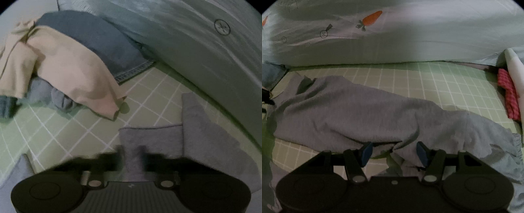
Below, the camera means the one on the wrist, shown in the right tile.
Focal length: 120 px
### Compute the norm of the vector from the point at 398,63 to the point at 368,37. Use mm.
about 132 mm

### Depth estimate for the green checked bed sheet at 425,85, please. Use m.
about 0.300 m

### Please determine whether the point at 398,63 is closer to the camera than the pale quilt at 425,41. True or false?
false

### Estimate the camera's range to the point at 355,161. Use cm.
about 7.2 cm

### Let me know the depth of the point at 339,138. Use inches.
about 7.2 in

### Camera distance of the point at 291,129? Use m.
about 0.199 m

